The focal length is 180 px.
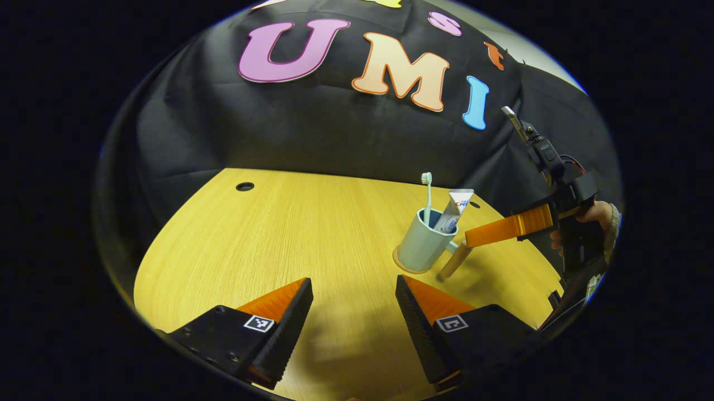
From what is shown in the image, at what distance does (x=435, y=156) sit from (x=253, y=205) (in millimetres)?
630

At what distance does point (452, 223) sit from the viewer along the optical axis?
0.236 m

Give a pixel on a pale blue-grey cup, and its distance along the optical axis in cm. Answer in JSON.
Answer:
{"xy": [417, 249], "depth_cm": 26.8}

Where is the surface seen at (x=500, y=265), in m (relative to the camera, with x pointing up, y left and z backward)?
(-0.176, -0.367, -0.317)

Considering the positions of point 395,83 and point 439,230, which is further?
point 395,83

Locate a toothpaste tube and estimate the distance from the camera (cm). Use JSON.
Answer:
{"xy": [453, 209], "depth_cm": 22.7}

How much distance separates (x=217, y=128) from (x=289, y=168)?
29.3 cm

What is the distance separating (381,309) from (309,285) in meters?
0.144

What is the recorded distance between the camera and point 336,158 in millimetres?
542

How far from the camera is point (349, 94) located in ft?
1.374

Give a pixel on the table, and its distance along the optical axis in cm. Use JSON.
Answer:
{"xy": [290, 234], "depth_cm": 31.6}

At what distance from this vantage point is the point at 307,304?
0.401 feet

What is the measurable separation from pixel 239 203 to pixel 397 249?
0.369 meters

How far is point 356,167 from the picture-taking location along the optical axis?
0.577 meters

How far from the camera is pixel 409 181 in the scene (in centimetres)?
66.0

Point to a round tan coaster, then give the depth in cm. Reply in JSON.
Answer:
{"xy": [403, 267], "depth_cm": 29.5}

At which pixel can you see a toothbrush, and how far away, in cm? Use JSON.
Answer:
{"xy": [428, 213], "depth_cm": 27.9}

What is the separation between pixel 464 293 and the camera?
0.252m

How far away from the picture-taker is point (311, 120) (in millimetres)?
446

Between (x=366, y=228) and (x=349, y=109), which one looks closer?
(x=366, y=228)

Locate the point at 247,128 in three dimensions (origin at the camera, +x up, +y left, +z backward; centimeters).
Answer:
(25.3, 31.7, -40.7)

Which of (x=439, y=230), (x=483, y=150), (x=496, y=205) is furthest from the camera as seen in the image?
(x=496, y=205)
